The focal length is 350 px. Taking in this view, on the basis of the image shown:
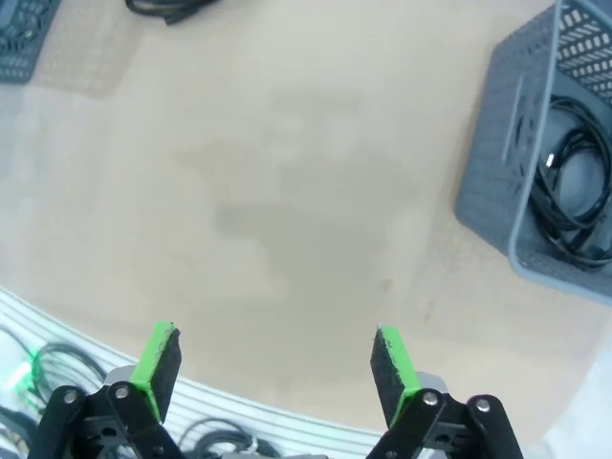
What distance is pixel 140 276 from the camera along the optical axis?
1.136ft

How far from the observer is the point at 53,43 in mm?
283

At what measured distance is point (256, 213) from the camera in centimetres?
32.7

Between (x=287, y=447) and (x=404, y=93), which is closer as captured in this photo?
(x=404, y=93)

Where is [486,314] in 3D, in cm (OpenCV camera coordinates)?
(20.0, 8.6, 34.6)

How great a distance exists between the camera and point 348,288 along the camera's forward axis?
34.2 centimetres

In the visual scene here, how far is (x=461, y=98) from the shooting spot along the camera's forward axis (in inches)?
11.59

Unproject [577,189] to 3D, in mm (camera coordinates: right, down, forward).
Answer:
(305, -53, 306)

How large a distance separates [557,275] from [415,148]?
17.0 cm

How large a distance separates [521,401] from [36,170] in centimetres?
68.7

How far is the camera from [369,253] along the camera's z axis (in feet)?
1.091

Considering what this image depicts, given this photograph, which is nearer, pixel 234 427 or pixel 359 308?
pixel 359 308

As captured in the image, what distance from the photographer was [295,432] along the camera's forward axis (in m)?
0.565

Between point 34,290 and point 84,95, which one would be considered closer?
point 84,95

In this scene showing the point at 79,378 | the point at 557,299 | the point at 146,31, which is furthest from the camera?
the point at 79,378

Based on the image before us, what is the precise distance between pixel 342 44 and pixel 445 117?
0.386ft

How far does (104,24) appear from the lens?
0.920ft

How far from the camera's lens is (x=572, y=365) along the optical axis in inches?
14.31

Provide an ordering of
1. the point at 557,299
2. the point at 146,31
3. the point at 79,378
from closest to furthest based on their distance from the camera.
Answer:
the point at 146,31
the point at 557,299
the point at 79,378

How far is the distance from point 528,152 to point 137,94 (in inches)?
13.51

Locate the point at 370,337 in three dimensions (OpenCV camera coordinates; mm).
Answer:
(68, 106, 354)

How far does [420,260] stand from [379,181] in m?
0.089

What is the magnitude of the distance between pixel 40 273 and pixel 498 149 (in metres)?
0.513
